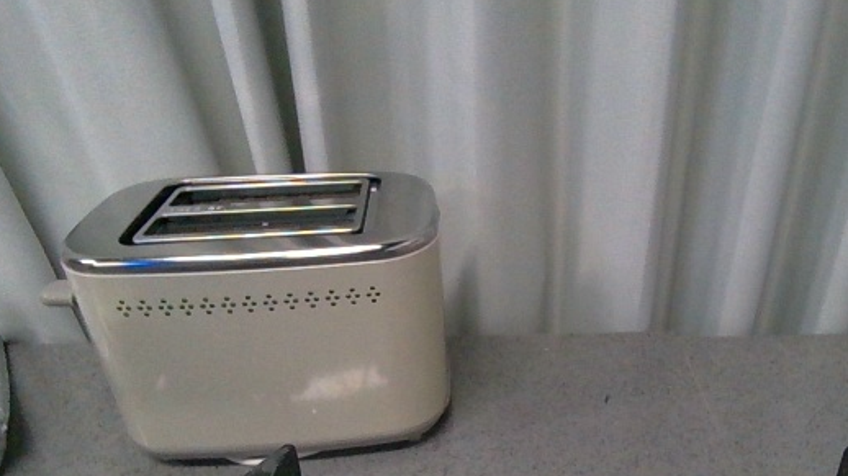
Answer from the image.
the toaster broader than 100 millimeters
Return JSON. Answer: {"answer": true}
